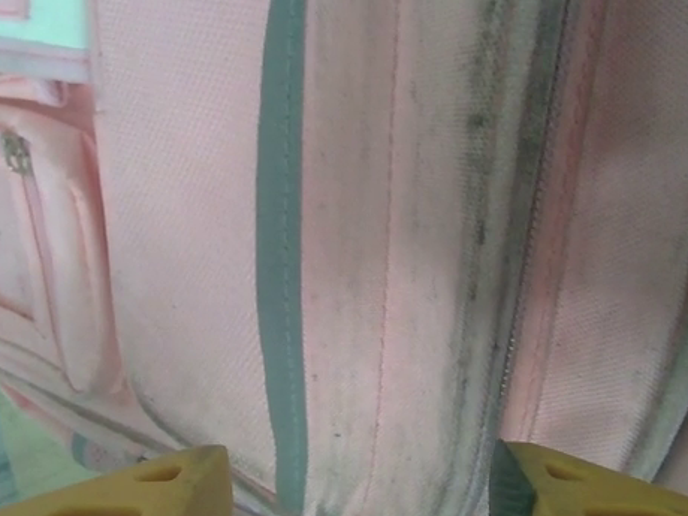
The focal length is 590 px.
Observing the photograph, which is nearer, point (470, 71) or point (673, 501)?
point (673, 501)

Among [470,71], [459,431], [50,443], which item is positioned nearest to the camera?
[470,71]

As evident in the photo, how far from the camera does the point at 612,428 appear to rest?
12.1 cm

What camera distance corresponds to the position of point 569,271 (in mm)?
117

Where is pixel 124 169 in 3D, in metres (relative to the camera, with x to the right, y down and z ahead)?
(-0.067, -0.027, 0.183)

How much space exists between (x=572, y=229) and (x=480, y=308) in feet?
0.078

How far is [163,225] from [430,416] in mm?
99

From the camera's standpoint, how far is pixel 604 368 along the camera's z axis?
11.9 cm

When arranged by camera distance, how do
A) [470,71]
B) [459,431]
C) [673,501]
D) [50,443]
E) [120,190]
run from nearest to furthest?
[673,501] < [470,71] < [459,431] < [120,190] < [50,443]

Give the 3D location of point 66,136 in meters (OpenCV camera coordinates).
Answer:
(-0.096, -0.042, 0.205)

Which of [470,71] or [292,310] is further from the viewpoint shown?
[292,310]

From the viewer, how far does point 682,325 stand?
10.9cm

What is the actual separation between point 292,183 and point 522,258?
0.167 ft

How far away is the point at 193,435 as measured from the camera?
0.193m

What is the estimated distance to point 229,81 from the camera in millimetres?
148

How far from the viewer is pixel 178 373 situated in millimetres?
190

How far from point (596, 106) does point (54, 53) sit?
170 millimetres

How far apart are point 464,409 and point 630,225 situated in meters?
0.051

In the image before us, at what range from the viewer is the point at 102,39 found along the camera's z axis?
17.4cm

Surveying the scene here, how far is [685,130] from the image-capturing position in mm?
101

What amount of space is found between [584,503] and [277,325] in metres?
0.085

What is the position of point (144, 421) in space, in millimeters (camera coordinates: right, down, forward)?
(-75, 61, 222)
